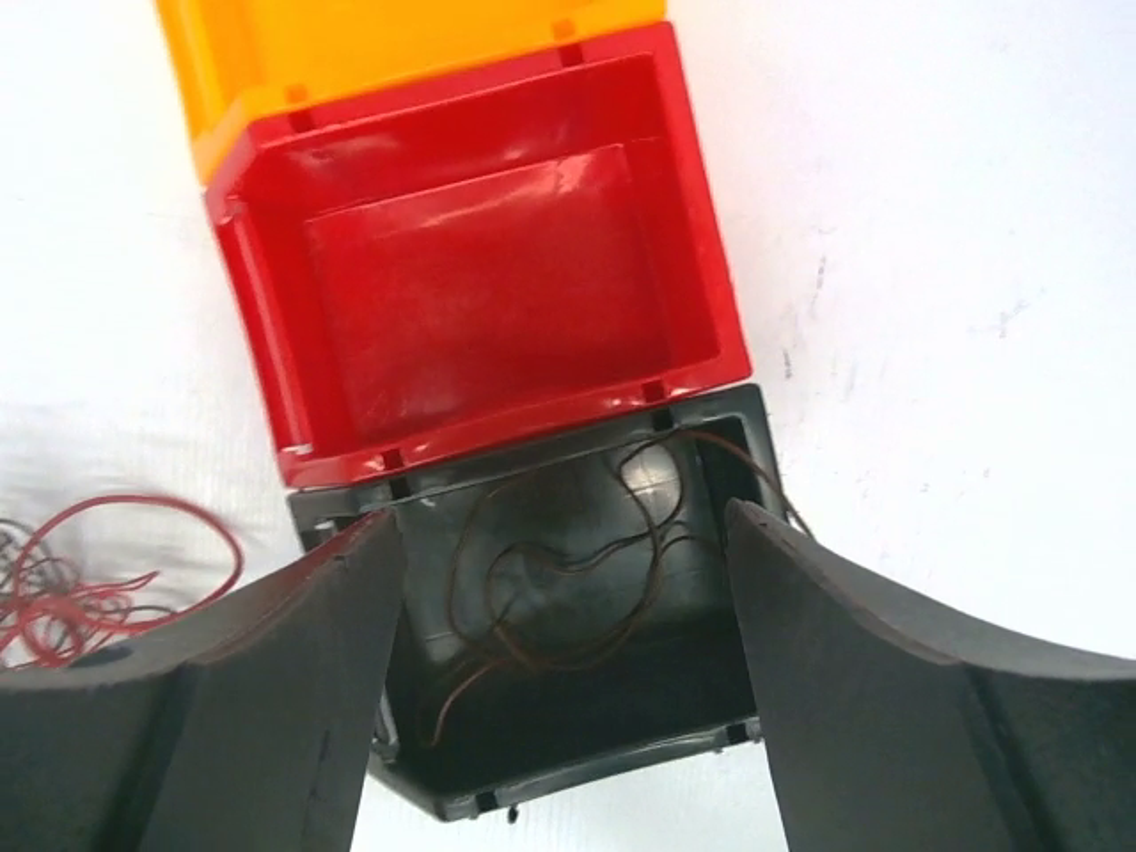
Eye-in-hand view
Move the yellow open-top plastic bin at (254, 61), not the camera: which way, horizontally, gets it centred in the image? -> right
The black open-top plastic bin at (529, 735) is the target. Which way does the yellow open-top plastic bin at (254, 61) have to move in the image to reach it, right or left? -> right
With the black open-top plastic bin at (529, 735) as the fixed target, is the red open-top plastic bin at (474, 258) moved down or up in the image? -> down
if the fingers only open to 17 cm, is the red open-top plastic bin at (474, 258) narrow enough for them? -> yes
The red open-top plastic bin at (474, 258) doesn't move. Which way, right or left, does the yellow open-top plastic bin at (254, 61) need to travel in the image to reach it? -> right
